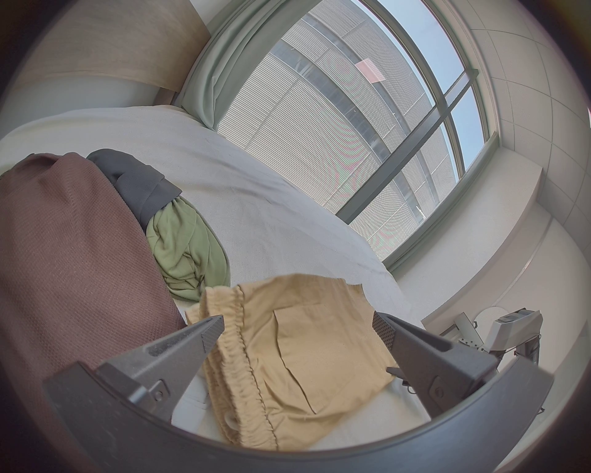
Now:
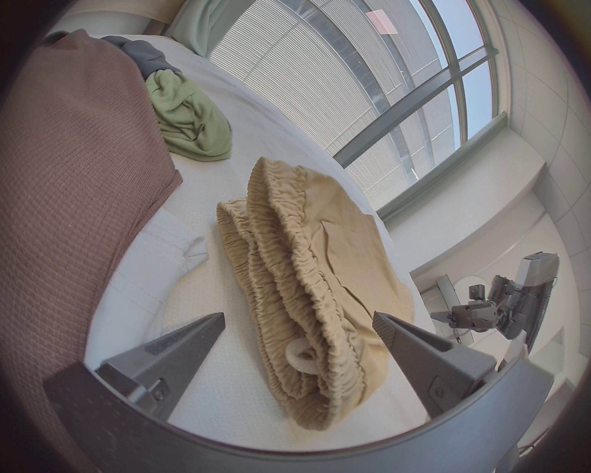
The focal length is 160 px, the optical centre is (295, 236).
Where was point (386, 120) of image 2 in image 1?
[388, 167]
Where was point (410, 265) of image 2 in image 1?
[427, 308]
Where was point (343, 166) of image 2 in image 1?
[349, 220]
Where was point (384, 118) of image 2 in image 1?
[387, 165]
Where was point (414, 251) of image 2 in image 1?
[430, 292]
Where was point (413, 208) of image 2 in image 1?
[425, 248]
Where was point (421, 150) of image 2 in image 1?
[424, 190]
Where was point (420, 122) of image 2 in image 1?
[419, 160]
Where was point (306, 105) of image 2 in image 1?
[310, 164]
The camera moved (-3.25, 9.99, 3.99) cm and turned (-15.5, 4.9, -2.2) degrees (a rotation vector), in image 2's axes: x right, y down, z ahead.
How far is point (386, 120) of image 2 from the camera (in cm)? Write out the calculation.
Same point in image 1: (388, 167)
Lens distortion: too large to triangulate
Estimated depth ≈ 107.7 cm
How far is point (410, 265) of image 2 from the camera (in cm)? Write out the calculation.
Same point in image 1: (427, 308)
Lens distortion: too large to triangulate
Estimated depth ≈ 167.4 cm
